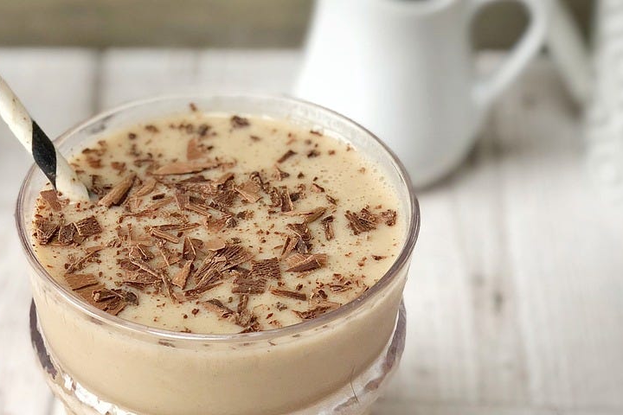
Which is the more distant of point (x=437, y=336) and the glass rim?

point (x=437, y=336)

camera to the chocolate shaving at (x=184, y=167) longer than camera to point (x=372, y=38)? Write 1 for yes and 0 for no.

0

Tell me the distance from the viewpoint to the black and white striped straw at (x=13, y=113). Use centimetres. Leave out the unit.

39.4

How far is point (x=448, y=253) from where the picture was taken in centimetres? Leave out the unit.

51.4

